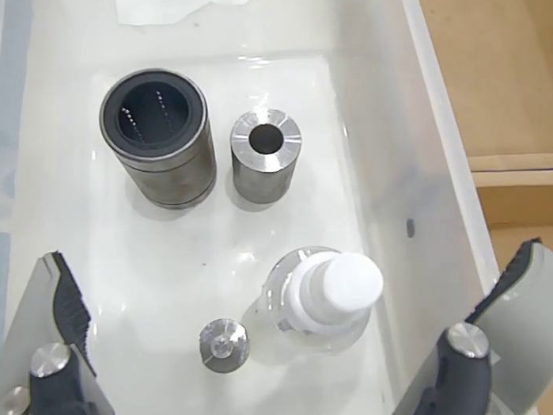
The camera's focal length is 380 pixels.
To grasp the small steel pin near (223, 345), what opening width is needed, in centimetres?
approx. 2.4 cm

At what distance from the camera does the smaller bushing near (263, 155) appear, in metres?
approx. 0.201 m

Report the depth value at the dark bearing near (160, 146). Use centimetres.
approx. 17.8 cm

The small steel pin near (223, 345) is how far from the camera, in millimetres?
approx. 176 mm

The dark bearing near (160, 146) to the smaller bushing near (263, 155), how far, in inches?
approx. 2.1 in

